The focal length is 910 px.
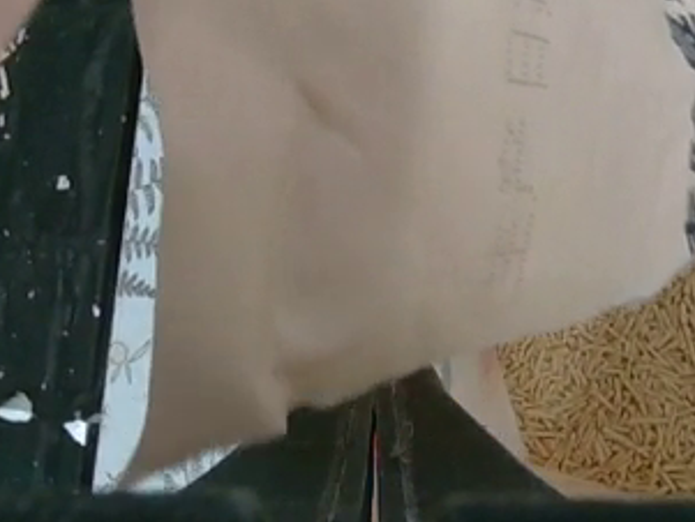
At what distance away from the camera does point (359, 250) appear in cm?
8.7

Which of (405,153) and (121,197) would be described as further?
(121,197)

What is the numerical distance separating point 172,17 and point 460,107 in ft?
0.10

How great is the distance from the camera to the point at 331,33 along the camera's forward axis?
0.08m

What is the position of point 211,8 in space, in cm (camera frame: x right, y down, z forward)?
(-1.2, -2.2, 7.8)

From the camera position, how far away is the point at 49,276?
36.4 cm

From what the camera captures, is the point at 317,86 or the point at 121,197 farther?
the point at 121,197

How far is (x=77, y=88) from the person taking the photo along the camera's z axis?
14.23 inches

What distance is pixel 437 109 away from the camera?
3.43 inches

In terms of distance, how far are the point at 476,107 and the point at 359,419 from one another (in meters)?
0.04

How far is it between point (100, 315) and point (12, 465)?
7.0 centimetres

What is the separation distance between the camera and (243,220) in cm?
8.2

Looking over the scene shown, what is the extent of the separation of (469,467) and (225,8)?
0.05m

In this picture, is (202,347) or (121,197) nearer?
(202,347)

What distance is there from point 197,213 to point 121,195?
289 millimetres

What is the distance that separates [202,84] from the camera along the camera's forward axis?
78 mm

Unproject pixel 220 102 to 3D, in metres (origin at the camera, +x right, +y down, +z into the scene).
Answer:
(-0.011, -0.014, 0.079)

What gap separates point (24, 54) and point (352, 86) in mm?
319

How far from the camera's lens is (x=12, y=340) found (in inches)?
14.48

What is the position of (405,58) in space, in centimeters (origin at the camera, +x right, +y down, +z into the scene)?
(0.5, -1.9, 8.4)

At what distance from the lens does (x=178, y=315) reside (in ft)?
0.27
